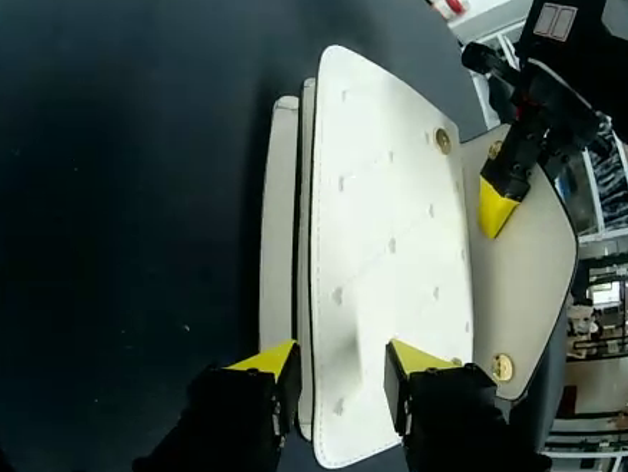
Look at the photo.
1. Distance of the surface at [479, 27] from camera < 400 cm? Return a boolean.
true
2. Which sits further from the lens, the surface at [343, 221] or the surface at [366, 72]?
surface at [366, 72]
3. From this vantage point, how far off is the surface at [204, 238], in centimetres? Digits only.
14.3
